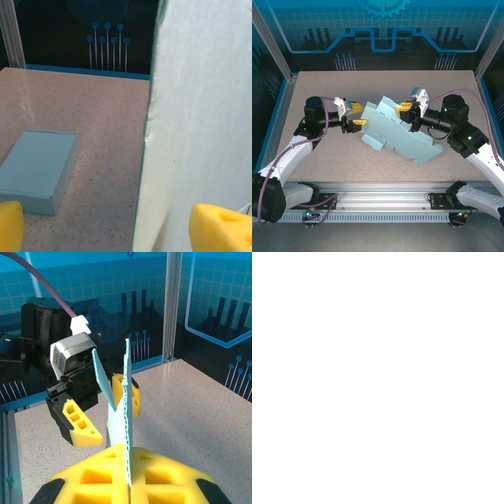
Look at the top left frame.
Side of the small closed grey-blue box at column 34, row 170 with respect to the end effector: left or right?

left

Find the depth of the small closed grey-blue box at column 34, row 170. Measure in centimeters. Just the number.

42.7

